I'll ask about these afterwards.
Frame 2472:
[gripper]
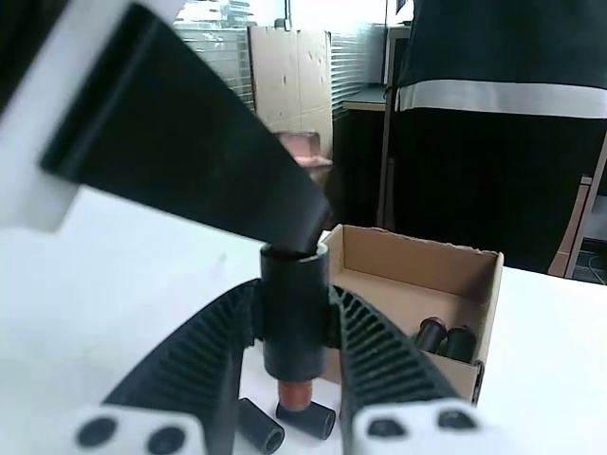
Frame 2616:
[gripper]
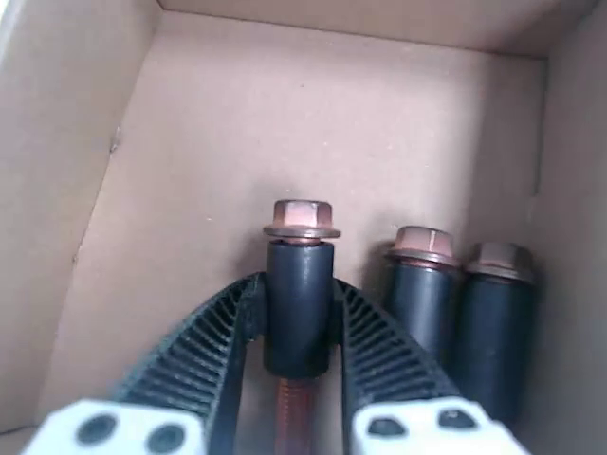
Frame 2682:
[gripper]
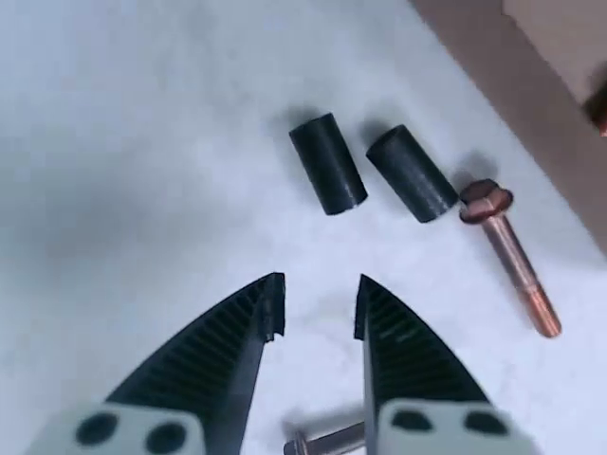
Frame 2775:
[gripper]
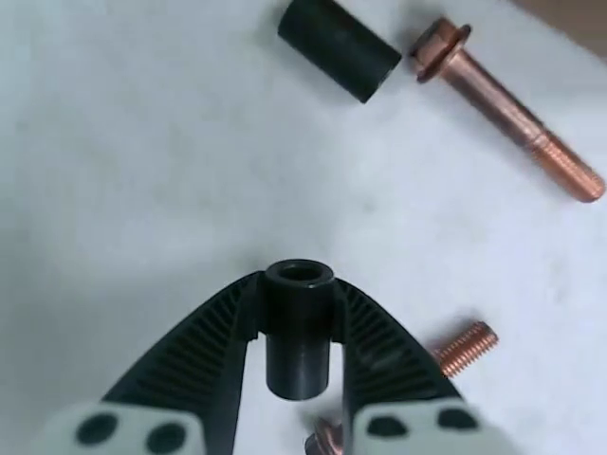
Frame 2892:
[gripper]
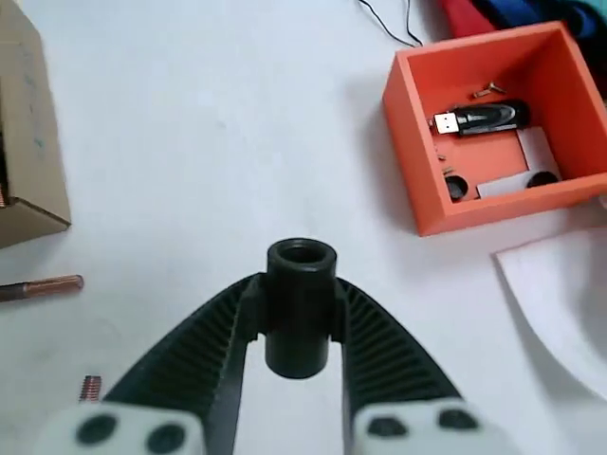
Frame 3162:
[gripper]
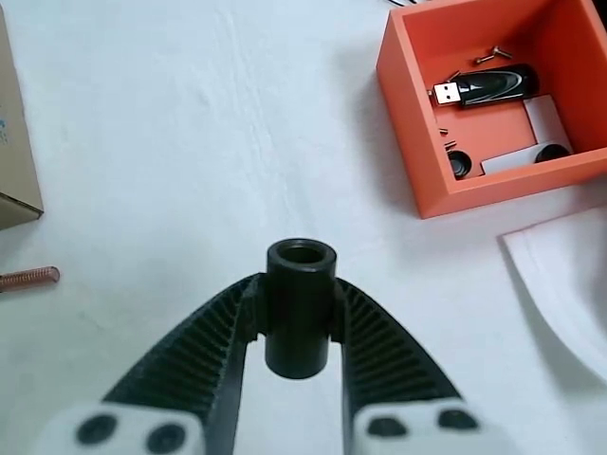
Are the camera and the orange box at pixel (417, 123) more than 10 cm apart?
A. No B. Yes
B. Yes
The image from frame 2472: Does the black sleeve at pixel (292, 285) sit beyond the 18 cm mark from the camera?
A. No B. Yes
A. No
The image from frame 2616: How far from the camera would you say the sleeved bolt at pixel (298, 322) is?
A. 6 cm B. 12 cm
B. 12 cm
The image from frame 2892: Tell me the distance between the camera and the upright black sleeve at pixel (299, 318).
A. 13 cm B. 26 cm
A. 13 cm
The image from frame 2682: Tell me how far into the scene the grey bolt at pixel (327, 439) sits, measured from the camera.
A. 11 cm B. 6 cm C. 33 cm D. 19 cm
D. 19 cm
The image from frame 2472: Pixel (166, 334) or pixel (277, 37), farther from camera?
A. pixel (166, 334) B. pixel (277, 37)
B. pixel (277, 37)
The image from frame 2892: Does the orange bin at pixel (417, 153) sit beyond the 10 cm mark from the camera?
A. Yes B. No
A. Yes
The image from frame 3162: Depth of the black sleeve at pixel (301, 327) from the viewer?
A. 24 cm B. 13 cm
B. 13 cm
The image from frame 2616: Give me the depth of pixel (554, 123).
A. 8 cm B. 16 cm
B. 16 cm
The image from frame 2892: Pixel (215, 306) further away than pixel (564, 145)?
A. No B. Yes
A. No
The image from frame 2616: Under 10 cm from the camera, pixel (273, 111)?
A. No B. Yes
A. No
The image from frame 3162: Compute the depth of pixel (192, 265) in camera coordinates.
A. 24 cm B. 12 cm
A. 24 cm
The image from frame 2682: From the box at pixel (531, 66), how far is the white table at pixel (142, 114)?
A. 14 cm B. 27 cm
A. 14 cm
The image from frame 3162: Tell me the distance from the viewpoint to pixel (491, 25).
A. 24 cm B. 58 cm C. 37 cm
A. 24 cm
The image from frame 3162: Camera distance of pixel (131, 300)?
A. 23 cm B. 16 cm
A. 23 cm
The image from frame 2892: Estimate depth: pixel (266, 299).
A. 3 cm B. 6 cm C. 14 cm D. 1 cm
C. 14 cm
